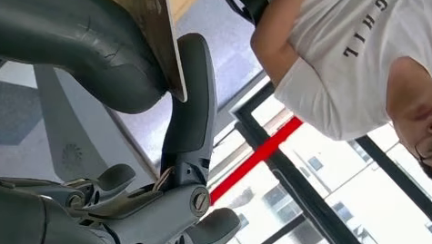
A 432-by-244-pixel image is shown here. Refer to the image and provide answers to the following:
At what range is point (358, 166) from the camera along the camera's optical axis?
3498 mm

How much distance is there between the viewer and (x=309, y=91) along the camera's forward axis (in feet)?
3.267

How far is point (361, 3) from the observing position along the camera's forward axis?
0.969m

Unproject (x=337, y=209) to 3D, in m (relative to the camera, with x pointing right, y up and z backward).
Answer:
(1.019, -0.748, -3.499)

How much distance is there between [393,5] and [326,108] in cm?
28.0

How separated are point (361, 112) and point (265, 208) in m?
2.937

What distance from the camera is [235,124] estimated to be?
3842 mm

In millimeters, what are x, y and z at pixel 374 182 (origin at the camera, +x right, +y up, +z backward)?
(1295, -506, -3423)

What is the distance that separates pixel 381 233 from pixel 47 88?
2.928 meters

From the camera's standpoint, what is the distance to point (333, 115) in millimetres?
993

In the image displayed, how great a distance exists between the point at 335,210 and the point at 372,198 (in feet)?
1.016

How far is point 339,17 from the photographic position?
3.180 ft

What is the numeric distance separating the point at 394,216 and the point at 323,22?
2.792 m

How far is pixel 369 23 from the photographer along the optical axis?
3.156 feet

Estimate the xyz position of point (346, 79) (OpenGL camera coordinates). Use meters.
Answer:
(0.304, 0.101, -0.971)

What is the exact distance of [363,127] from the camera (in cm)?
100.1

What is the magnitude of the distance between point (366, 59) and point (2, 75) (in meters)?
1.318

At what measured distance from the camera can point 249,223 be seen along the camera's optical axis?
3.839 m
